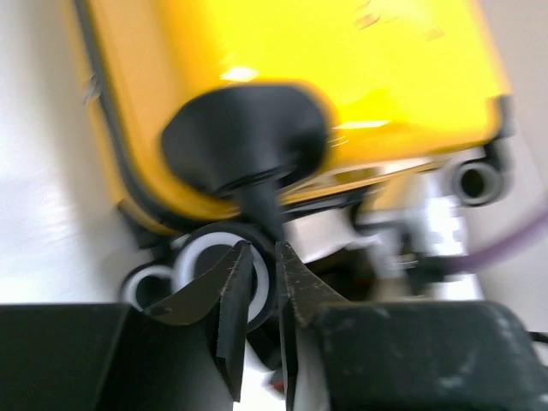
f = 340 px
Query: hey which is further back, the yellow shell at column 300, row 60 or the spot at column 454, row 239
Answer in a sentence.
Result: It's the yellow shell at column 300, row 60.
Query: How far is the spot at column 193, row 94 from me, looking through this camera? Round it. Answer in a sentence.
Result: It's 18cm away.
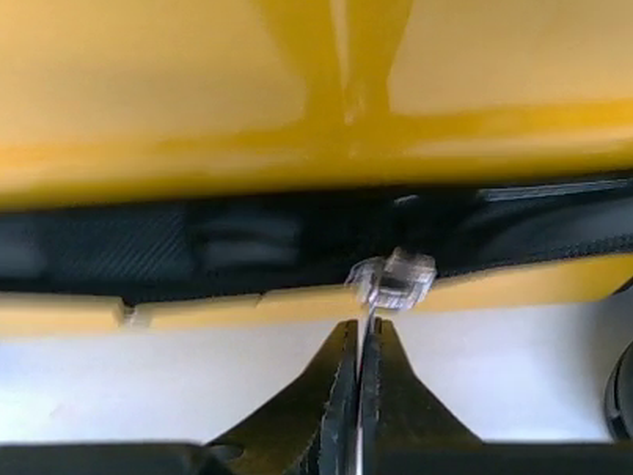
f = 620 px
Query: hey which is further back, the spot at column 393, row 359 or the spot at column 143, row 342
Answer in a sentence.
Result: It's the spot at column 143, row 342.
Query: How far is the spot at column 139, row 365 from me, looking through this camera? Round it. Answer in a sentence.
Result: It's 24cm away.
